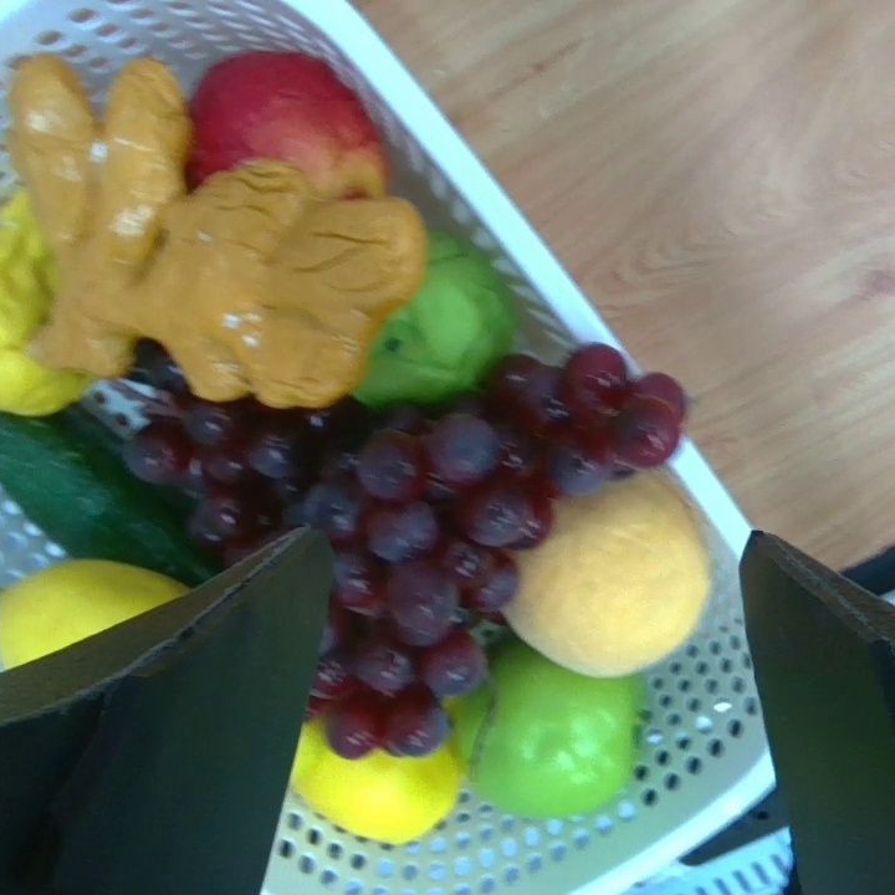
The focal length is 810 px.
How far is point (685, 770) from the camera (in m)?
0.324
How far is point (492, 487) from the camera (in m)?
0.235
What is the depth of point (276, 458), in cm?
25.9
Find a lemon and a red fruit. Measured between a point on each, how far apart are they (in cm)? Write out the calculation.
Lemon: at (85, 594), depth ≈ 27.3 cm
Red fruit: at (272, 107), depth ≈ 23.5 cm
Offset in the image plane ≈ 16.8 cm
Depth offset = 27.3 - 23.5 = 3.8 cm
Straight-line distance = √(offset in the image plane² + depth offset²) = √(16.8² + 3.8²) = 17.2 cm
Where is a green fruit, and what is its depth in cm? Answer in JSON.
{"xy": [548, 747], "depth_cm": 30.1}
